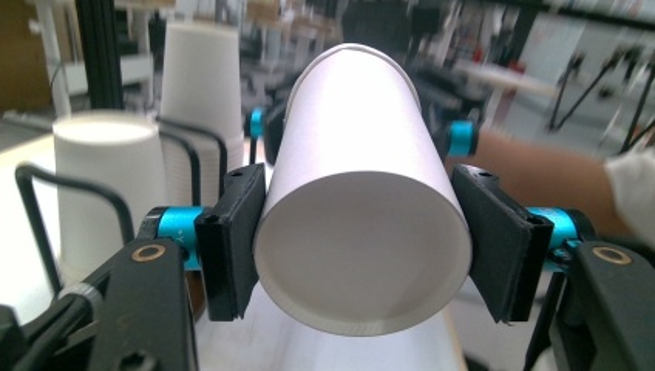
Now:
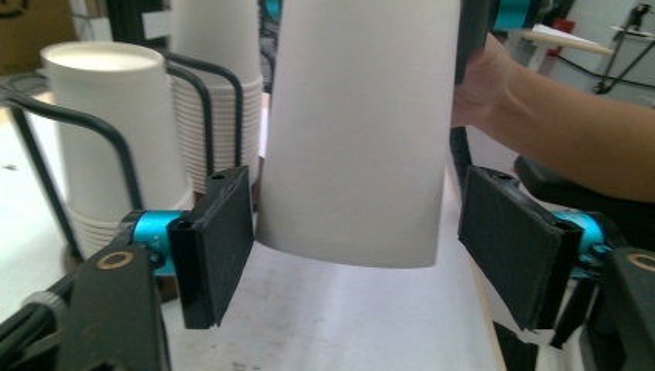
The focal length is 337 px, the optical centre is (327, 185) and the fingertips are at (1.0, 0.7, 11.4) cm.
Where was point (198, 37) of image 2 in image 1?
[187, 102]
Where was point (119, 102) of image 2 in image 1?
[117, 169]
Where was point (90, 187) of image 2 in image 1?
[85, 246]
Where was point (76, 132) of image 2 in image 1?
[77, 196]
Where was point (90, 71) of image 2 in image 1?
[94, 144]
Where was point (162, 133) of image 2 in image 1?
[156, 194]
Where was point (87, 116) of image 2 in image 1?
[92, 184]
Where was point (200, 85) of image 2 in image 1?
[189, 146]
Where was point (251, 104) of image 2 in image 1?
[234, 161]
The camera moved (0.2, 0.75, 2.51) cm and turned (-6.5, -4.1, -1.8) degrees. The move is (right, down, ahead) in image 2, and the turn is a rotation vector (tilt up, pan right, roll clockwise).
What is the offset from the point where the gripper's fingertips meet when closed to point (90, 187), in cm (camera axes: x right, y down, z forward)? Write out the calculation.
Same point in image 1: (85, 246)
Lens distortion: small
Without the rotation = (85, 246) rotated by (6.5, 4.1, 1.8) degrees = (121, 198)
Parallax in x = 121 - 90 = 31 px
Pixels from centre = 121 - 327 = -206 px
Depth = (focal length * move right - pixels from centre * move ahead) / parallax = (337 * 0.2 - (-206) * 2.51) / 31 = (67.4 - (-517.06)) / 31 = 584.46 / 31 = 18.9 cm
Right of the camera: about -13.5 cm
Down from the camera: about 0.1 cm
Offset = (right, down, depth) - fingertips = (-13.5, 0.1, 18.9) - (1.0, 0.7, 11.4) = (-14.5, -0.6, 7.5) cm
Between the fingers? no
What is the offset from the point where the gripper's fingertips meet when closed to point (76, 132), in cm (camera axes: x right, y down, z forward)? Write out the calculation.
Same point in image 1: (77, 196)
Lens distortion: small
Without the rotation = (77, 196) rotated by (6.5, 4.1, 1.8) degrees = (112, 151)
Parallax in x = 112 - 76 = 36 px
Pixels from centre = 112 - 327 = -215 px
Depth = (focal length * move right - pixels from centre * move ahead) / parallax = (337 * 0.2 - (-215) * 2.51) / 36 = (67.4 - (-539.65)) / 36 = 607.05 / 36 = 16.9 cm
Right of the camera: about -12.8 cm
Down from the camera: about -2.7 cm
Offset = (right, down, depth) - fingertips = (-12.8, -2.7, 16.9) - (1.0, 0.7, 11.4) = (-13.8, -3.4, 5.5) cm
Between the fingers? no
